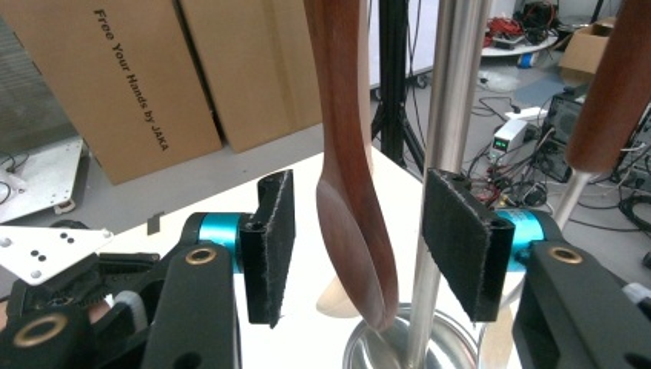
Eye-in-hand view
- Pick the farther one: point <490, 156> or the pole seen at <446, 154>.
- point <490, 156>
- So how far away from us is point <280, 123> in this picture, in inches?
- 77.9 in
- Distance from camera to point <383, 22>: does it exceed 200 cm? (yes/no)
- no
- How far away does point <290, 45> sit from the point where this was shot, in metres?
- 1.772 m
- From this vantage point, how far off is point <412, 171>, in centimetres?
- 162.9 cm
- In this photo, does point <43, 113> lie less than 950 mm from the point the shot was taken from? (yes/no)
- no
